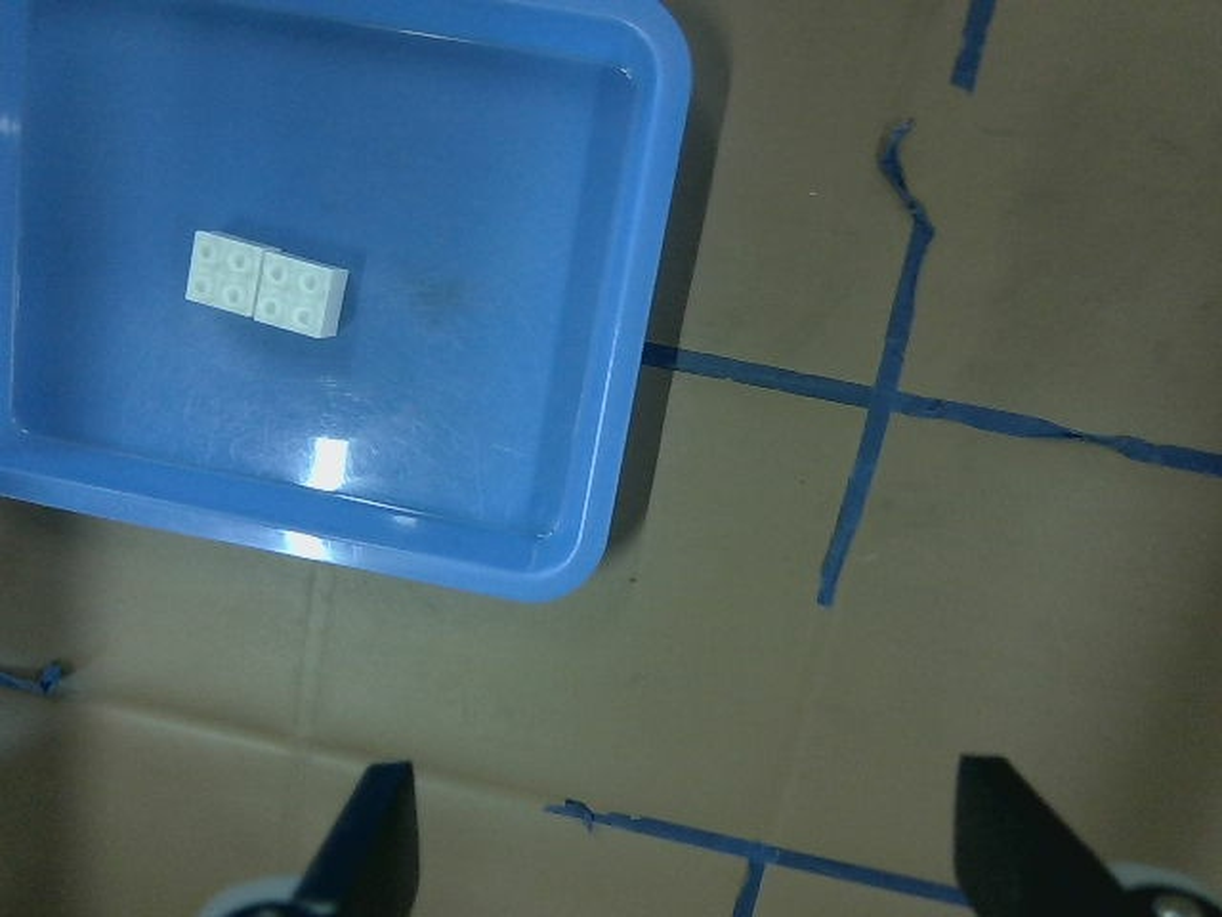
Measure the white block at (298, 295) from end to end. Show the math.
Real size ≈ 3.7 cm
Endpoints: (258, 285), (340, 306)
Apparent size = sqrt((340 - 258)^2 + (306 - 285)^2) = 85 px
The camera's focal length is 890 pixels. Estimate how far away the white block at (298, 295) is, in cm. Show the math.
Distance = focal length * real size / apparent size = 890 * 3.7 / 85 = 38.7 cm
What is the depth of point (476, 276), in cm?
41.4
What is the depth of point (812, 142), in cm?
38.6
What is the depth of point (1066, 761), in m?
0.430
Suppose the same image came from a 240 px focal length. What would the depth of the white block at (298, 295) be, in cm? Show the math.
Distance = focal length * real size / apparent size = 240 * 3.7 / 85 = 10.4 cm
